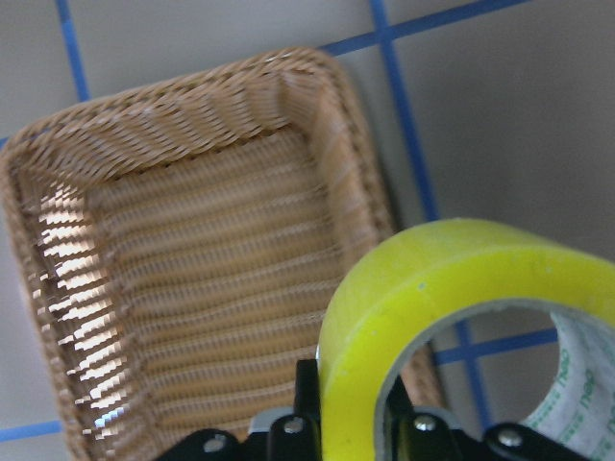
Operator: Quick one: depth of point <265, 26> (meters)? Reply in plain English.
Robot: Measured from the camera, point <265, 26> is 0.329 m away.
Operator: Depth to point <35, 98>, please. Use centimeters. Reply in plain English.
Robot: In this image, the depth of point <35, 98> is roughly 35.4 cm.
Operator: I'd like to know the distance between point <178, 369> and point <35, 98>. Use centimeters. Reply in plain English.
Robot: The estimated distance from point <35, 98> to point <178, 369> is 24.3 cm.
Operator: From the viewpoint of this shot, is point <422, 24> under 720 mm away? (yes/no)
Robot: yes
